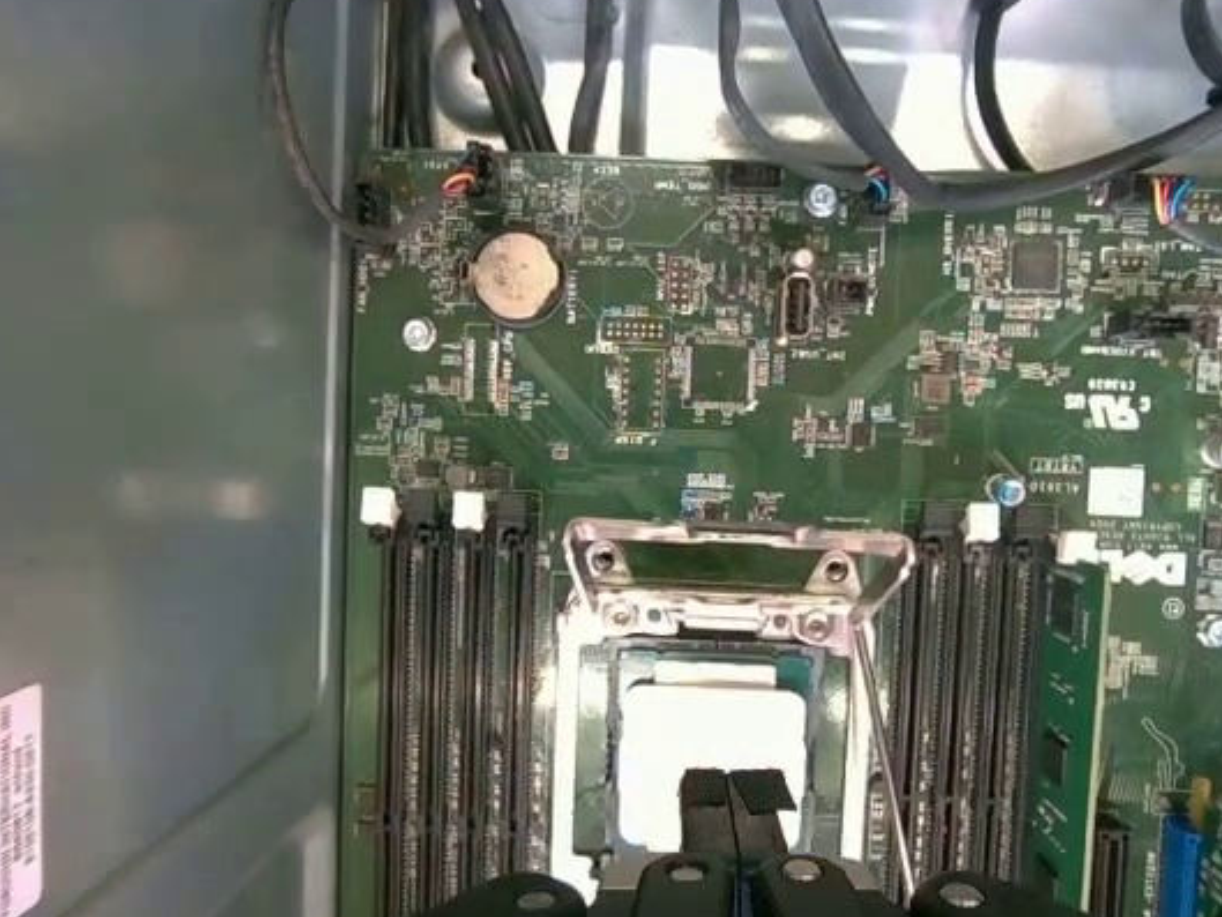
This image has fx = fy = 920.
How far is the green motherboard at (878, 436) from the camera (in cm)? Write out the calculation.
Actual size: about 16.1 cm
Edge pixels: (878, 197), (878, 869)
Apparent size = 869 - 197 = 672 px
Depth = focal length * actual size / apparent size = 920 * 16.1 / 672 = 22.0 cm
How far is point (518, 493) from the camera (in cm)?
20.8
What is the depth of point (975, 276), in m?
0.22
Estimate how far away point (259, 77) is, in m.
0.17
